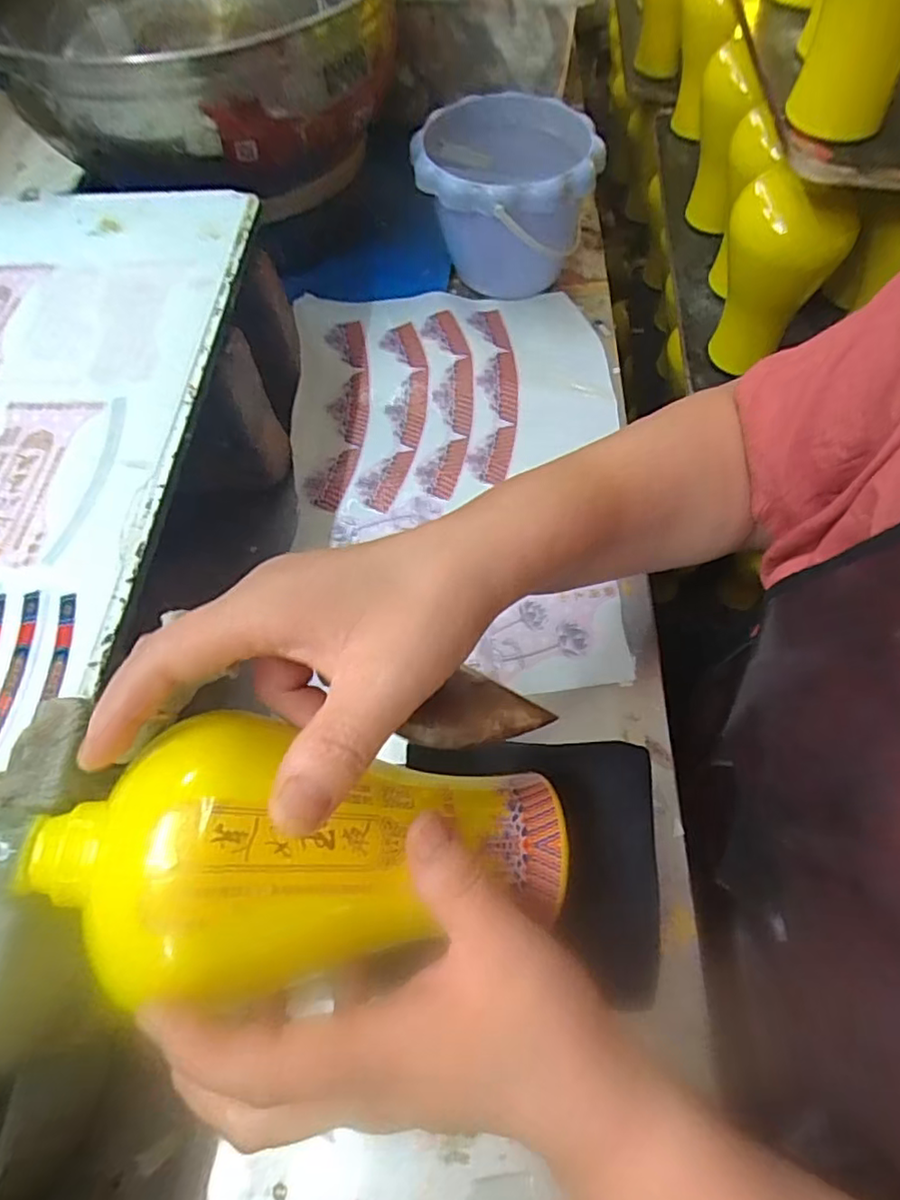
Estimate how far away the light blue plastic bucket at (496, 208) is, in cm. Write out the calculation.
Edges: (507, 91), (507, 300)
Physical span ≈ 18.6 cm
Span in pixels = 300 − 91 = 209 px
Focal length ≈ 620 px
Depth = focal length × physical span / span in pixels = 620 × 18.6 / 209 = 55.2 cm
